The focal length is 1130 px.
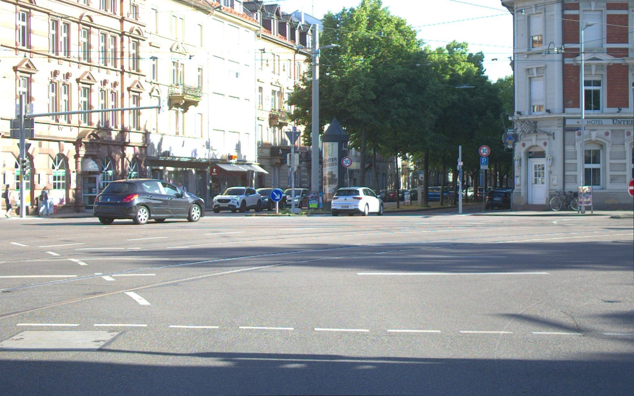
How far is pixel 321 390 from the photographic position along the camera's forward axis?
312 inches

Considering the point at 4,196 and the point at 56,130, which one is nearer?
the point at 4,196

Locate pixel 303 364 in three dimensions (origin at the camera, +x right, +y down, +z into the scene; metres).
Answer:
(-0.09, 1.34, 8.95)

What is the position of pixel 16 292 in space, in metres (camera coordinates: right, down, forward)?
(-3.74, 1.22, 14.17)

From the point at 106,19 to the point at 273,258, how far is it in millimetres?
52950

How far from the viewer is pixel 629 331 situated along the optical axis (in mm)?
11252

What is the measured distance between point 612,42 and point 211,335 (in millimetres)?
50615

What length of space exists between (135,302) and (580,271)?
788cm

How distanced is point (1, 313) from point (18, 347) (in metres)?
2.47

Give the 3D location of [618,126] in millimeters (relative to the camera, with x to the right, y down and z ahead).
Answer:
(15428, -3401, 57456)

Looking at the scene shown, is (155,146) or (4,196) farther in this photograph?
(155,146)

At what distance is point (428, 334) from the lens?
35.4ft

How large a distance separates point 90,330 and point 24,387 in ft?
9.52

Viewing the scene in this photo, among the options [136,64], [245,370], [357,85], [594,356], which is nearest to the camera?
[245,370]

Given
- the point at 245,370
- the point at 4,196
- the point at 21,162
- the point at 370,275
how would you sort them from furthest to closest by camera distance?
the point at 21,162 > the point at 4,196 > the point at 370,275 > the point at 245,370

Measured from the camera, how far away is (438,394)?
313 inches

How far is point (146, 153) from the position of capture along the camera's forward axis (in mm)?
75117

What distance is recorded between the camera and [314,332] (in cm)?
1082

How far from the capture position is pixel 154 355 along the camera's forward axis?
925cm

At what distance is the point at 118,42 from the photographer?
71760 millimetres

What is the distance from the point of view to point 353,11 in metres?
70.7

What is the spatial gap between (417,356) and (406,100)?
59434 mm

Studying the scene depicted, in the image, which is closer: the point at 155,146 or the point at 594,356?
the point at 594,356
